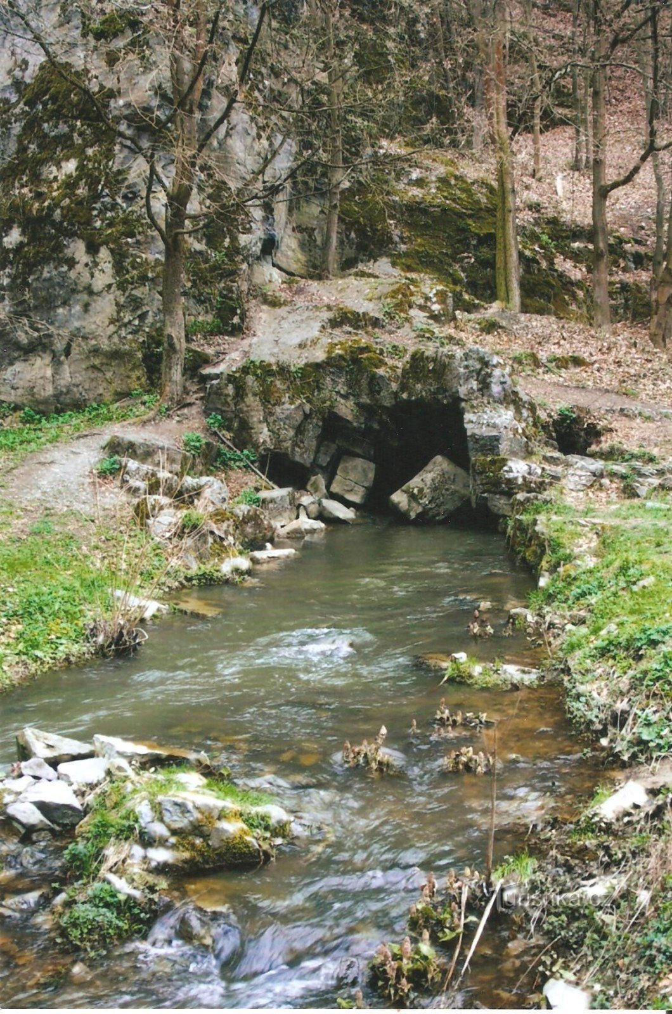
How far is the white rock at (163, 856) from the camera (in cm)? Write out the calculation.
Edges: (145, 856), (186, 856)
Actual span ≈ 23.7 cm
Span in the image = 186 - 145 = 41 px
Focal length ≈ 750 px
Distance = focal length · actual span / span in the image = 750 · 23.7 / 41 = 433.5 cm
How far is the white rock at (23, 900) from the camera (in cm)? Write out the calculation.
Edges: (0, 905), (46, 894)
Actual span ≈ 26.5 cm
Span in the image = √((46 - 0)² + (905 - 894)²) = 47 px
Distance = focal length · actual span / span in the image = 750 · 26.5 / 47 = 422.9 cm
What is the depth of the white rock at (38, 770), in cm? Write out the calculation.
Edges: (20, 768), (56, 772)
Actual span ≈ 25.6 cm
Span in the image = √((56 - 20)² + (772 - 768)²) = 36 px
Distance = focal length · actual span / span in the image = 750 · 25.6 / 36 = 533.3 cm
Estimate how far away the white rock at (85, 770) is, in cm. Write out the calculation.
Edges: (58, 775), (107, 767)
Actual span ≈ 35.0 cm
Span in the image = √((107 - 58)² + (775 - 767)²) = 50 px
Distance = focal length · actual span / span in the image = 750 · 35.0 / 50 = 525.0 cm
